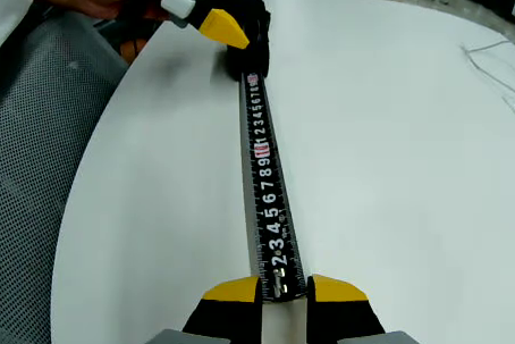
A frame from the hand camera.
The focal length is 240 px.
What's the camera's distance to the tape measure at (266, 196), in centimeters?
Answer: 15.7 cm
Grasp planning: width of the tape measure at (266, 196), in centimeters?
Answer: 2.7 cm
